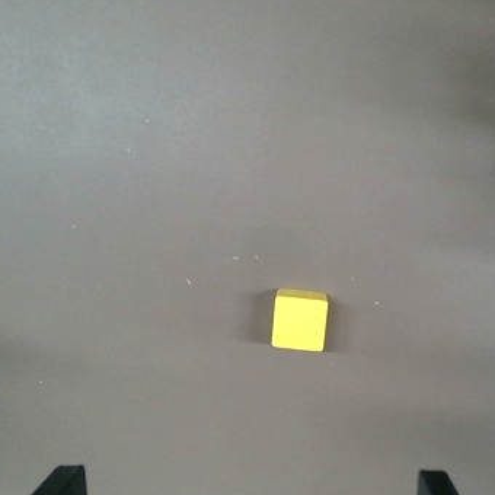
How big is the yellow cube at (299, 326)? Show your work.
Physical size ≈ 5.4 cm
Opposite edges: (297, 348), (303, 292)
Size in pixels = √((303 - 297)² + (348 - 292)²) = 56 px
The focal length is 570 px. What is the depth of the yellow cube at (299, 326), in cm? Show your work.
Distance = focal length × physical size / size in pixels = 570 × 5.4 / 56 = 55.0 cm
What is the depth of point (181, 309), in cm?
58.1
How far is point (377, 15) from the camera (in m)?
0.53
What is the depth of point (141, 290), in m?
0.58
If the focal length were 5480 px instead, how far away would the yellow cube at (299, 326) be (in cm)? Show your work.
Distance = focal length × physical size / size in pixels = 5480 × 5.4 / 56 = 528.4 cm
